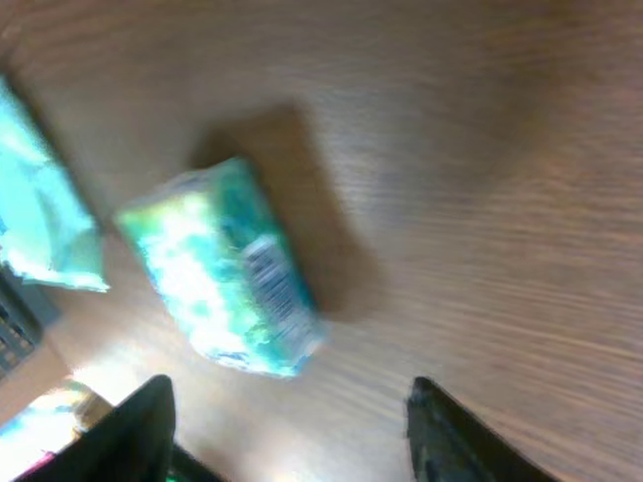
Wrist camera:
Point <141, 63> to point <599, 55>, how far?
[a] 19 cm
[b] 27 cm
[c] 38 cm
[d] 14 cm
d

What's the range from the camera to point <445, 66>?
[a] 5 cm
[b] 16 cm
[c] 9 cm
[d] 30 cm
c

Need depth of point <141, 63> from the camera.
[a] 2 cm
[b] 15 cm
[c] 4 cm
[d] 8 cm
b

